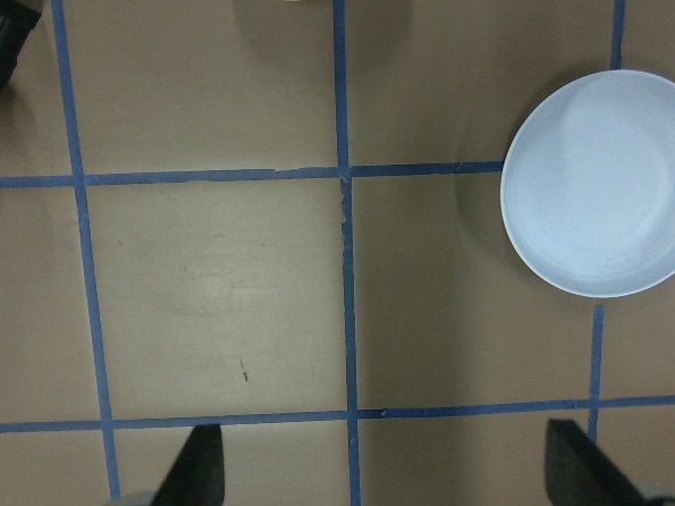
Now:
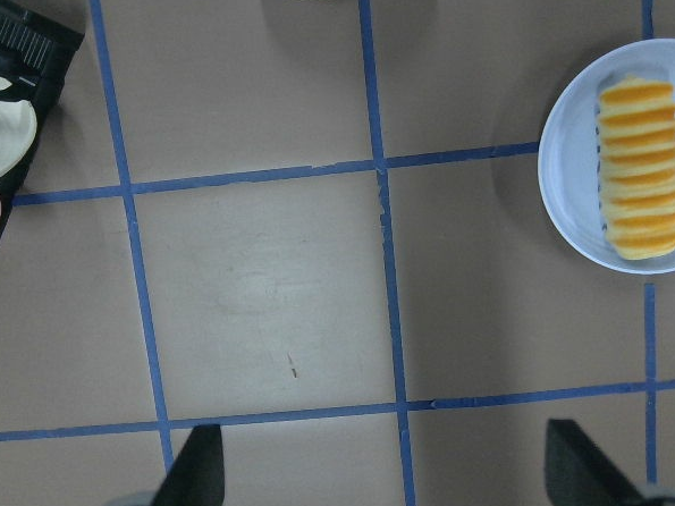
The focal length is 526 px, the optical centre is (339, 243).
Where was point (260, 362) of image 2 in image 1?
[211, 365]
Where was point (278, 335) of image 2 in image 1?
[231, 338]
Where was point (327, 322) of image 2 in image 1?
[282, 328]
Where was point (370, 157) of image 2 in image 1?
[335, 164]
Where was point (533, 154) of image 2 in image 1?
[497, 173]
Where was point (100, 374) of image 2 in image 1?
[42, 370]
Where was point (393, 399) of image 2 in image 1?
[343, 407]
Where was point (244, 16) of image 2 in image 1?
[213, 9]
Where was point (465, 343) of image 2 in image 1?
[418, 355]
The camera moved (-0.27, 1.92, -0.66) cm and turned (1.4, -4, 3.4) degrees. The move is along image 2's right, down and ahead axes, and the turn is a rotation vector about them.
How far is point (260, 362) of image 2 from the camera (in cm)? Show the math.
In image 1: (211, 365)
Lens distortion: small
Without the rotation = (211, 365) rotated by (-1.4, 4, -3.4) degrees = (256, 383)
Shift in y = 383 - 362 = 21 px
Pixels from centre = 383 - 243 = 140 px
Depth = (focal length * move down - pixels from centre * move ahead) / shift = (526 * 1.92 - 140 * (-0.66)) / 21 = (1009.92 - (-92.4)) / 21 = 1102.32 / 21 = 52.5 cm
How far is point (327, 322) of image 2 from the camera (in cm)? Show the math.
In image 1: (282, 328)
Lens distortion: small
Without the rotation = (282, 328) rotated by (-1.4, 4, -3.4) degrees = (324, 343)
Shift in y = 343 - 322 = 21 px
Pixels from centre = 343 - 243 = 100 px
Depth = (focal length * move down - pixels from centre * move ahead) / shift = (526 * 1.92 - 100 * (-0.66)) / 21 = (1009.92 - (-66)) / 21 = 1075.92 / 21 = 51.2 cm
